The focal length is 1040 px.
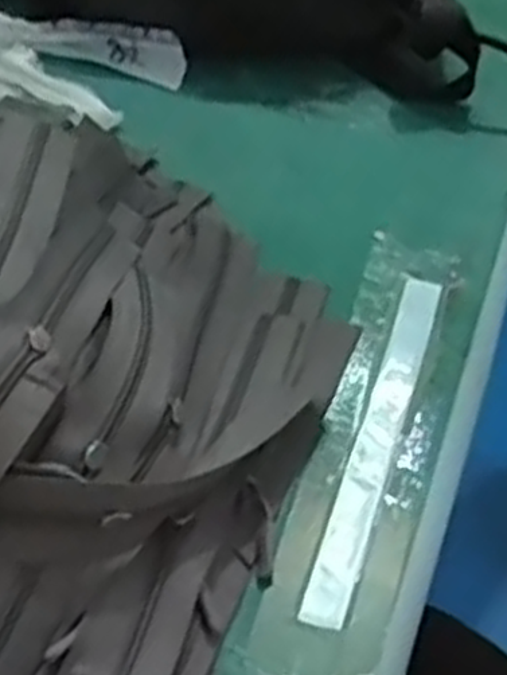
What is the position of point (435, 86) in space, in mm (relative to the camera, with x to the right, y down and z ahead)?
(114, -158, 690)

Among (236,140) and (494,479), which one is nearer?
(236,140)

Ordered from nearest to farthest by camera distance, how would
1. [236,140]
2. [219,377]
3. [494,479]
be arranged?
1. [219,377]
2. [236,140]
3. [494,479]

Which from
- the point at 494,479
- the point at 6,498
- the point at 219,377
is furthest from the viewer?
the point at 494,479

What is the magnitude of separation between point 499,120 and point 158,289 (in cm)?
27.3

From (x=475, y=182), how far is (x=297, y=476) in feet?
0.790

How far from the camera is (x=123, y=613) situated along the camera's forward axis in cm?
42.0

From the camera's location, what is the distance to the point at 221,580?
1.477 ft

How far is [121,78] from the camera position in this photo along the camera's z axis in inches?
26.96

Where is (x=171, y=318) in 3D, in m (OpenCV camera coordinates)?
(-0.040, -0.009, 0.504)

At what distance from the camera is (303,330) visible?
55.0cm

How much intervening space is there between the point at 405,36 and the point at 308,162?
0.376 ft

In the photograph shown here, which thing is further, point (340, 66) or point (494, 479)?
point (494, 479)

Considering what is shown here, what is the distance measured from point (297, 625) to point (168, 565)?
61 mm

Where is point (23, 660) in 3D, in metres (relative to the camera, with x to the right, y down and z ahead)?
(-0.093, 0.130, 0.405)

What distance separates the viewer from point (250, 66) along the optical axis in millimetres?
697

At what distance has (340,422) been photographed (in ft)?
1.690

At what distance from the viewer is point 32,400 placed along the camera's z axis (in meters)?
0.417

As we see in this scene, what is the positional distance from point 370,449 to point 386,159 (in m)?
0.220

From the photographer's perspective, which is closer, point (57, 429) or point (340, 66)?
point (57, 429)

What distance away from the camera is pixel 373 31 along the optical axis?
27.53 inches

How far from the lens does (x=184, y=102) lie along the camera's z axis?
0.678 m

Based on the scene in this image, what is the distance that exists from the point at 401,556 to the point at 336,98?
327 millimetres
